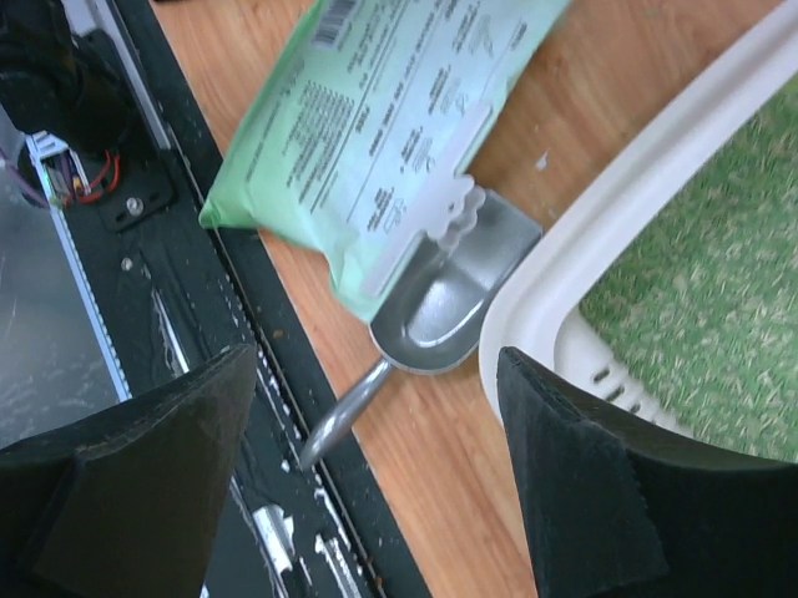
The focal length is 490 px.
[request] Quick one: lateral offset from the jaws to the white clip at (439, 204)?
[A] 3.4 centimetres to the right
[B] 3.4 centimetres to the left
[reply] A
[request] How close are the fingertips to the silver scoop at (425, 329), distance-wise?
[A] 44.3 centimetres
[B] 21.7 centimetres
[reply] B
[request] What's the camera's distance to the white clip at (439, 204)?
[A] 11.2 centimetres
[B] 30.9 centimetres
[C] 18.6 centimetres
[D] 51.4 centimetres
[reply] B
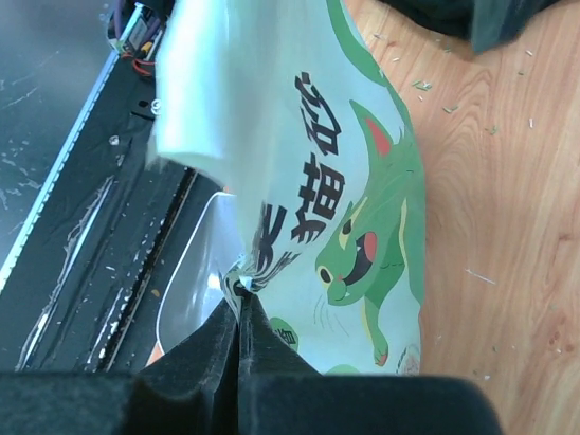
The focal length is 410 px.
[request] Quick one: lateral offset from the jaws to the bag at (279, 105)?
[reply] 1.2 centimetres to the right
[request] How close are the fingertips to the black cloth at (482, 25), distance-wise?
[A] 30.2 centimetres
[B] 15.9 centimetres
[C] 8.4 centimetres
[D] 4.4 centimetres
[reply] A
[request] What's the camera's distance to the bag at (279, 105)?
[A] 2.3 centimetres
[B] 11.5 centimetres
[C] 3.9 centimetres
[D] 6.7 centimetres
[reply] B
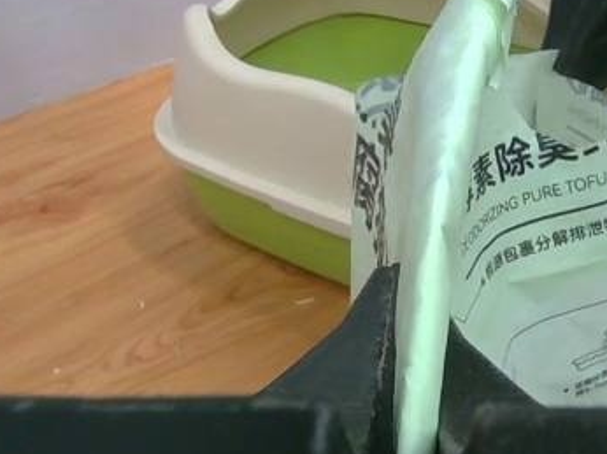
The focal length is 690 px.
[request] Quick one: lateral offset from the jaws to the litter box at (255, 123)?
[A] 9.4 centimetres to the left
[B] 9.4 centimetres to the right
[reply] A
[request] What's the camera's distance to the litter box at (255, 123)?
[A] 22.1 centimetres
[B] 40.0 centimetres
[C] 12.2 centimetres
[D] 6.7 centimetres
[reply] B
